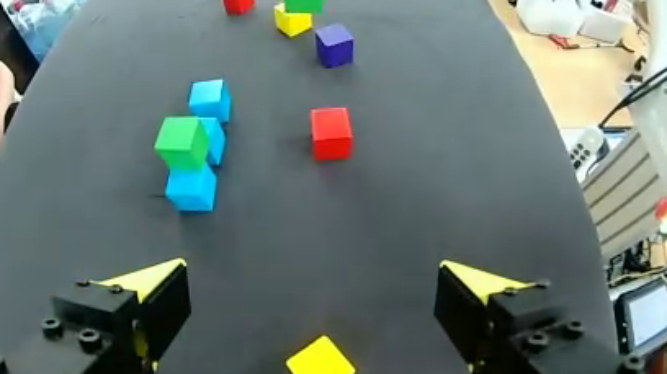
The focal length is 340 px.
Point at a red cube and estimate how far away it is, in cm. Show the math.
Position in the image: (331, 124)
Endpoints: (331, 108), (331, 159)
Size in the image = 159 - 108 = 51 px
Real size ≈ 4.1 cm
Distance = focal length * real size / size in the image = 340 * 4.1 / 51 = 27.3 cm
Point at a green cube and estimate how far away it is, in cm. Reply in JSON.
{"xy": [182, 146], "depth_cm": 23.4}
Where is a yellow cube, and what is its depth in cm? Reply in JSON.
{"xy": [319, 366], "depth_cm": 17.2}
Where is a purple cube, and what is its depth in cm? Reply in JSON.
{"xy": [334, 40], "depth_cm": 33.2}
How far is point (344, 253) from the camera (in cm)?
24.2
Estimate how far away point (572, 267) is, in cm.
21.0
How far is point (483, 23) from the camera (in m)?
0.390
